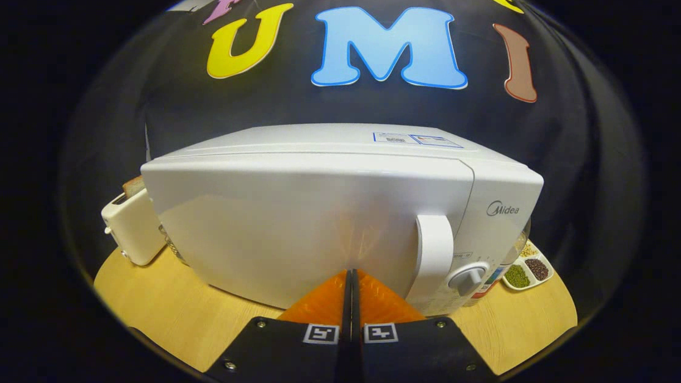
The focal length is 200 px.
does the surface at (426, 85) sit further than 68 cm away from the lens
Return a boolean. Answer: false
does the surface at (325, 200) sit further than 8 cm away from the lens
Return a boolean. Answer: true
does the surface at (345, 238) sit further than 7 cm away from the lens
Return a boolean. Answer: true
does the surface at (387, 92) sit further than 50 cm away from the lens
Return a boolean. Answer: false
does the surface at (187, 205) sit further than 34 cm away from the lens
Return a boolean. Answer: false
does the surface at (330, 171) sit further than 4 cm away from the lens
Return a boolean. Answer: true
